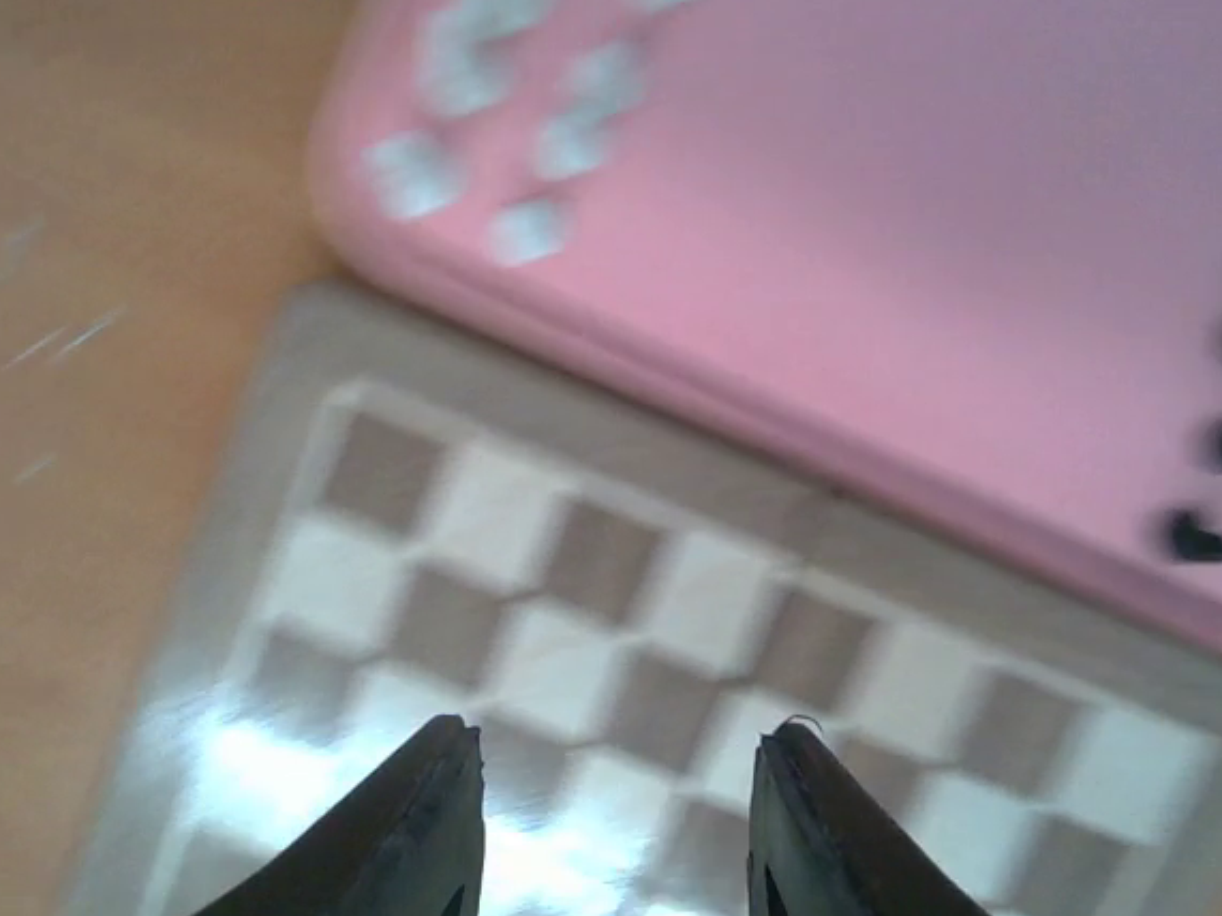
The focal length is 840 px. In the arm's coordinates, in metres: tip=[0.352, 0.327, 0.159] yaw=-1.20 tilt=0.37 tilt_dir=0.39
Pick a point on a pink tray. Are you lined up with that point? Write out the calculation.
Pink tray: pixel (927, 227)
Spot straight below the gripper: (632, 569)
Offset right in the image ≈ 0.080 m
Offset up in the image ≈ 0.089 m
Image right, in the arm's axes = (cos(yaw), sin(yaw)) = (cos(-1.20), sin(-1.20)) = (0.362, -0.932)
Image up, in the arm's axes = (-sin(yaw), cos(yaw)) = (0.932, 0.362)
Move = offset right * image right + offset up * image up = 0.080 * (0.362, -0.932) + 0.089 * (0.932, 0.362) = (0.112, -0.042) m
Target = tip + move = (0.352, 0.327) + (0.112, -0.042) = (0.464, 0.285) m
Length of the move = sqrt(0.112^2 + (-0.042)^2) = 0.120 m
Lined up (within 0.02 m)? 0.120 >= 0.02, so no
